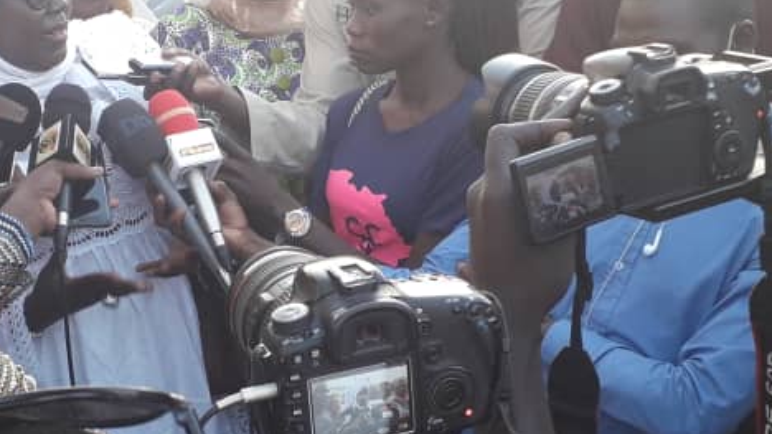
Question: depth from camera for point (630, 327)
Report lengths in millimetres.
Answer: 1278 millimetres

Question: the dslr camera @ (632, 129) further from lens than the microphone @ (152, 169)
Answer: No

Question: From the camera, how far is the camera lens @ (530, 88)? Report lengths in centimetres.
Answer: 108.8 centimetres

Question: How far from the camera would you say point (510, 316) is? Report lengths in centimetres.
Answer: 95.0 centimetres

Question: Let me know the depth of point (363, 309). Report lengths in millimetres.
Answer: 896 millimetres

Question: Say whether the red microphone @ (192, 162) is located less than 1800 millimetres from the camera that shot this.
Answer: Yes

